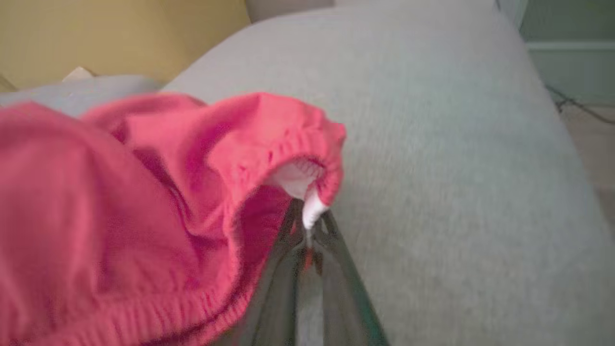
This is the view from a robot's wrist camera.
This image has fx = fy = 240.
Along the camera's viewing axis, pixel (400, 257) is 123 millimetres out.
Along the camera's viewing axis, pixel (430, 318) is 106 millimetres out.
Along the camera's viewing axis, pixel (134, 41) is 499 millimetres out.
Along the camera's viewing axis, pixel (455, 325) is 103 millimetres out.
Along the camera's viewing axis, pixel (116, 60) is 556 millimetres out.
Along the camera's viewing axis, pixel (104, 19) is 482 millimetres out.
